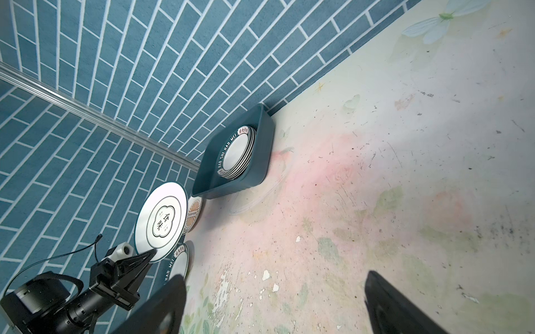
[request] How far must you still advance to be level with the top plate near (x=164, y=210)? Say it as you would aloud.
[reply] Thirty-one centimetres
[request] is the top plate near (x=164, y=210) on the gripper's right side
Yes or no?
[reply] No
